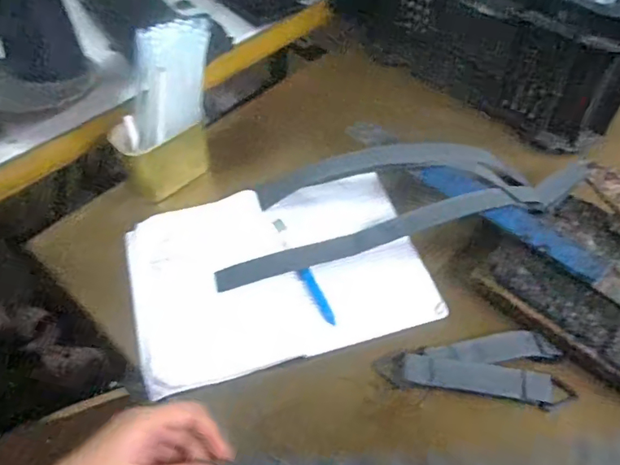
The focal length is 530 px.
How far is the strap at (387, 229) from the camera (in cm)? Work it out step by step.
Endpoints: (217, 271), (585, 175)
Actual span ≈ 41.0 cm
Apparent span = √((585 − 217)² + (271 − 175)²) = 380 px
Distance from the camera = focal length × actual span / apparent span = 530 × 41.0 / 380 = 57.2 cm
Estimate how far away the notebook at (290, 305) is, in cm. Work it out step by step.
Endpoints: (134, 315), (411, 240)
Actual span ≈ 30.0 cm
Apparent span = √((411 − 134)² + (315 − 240)²) = 287 px
Distance from the camera = focal length × actual span / apparent span = 530 × 30.0 / 287 = 55.4 cm
